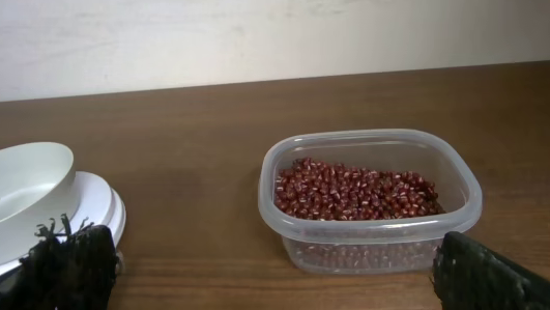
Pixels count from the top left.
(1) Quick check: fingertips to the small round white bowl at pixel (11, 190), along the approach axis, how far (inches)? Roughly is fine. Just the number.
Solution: 8
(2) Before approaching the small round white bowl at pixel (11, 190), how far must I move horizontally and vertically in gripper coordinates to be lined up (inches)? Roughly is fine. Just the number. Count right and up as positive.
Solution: (-10, -5)
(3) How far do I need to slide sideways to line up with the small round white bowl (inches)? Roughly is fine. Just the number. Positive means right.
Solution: -10
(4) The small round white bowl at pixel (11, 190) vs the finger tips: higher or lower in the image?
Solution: higher
